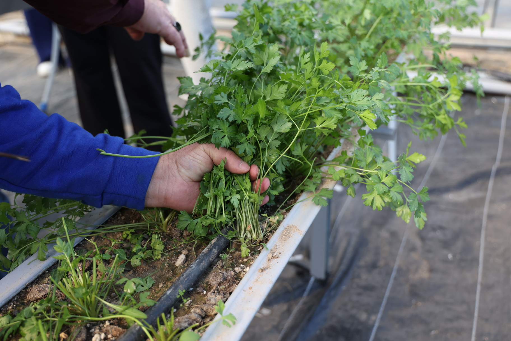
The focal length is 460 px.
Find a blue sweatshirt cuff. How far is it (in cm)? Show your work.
Position in the image: (129, 178)
Edge pixels: (118, 205), (141, 148)
Apparent size = sqrt((141 - 118)^2 + (205 - 148)^2) = 61 px
Physical size: about 8.5 cm
Distance from the camera = focal length * physical size / apparent size = 460 * 8.5 / 61 = 64.1 cm
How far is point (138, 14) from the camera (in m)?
0.820
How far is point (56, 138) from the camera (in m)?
0.595
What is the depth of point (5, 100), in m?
0.574
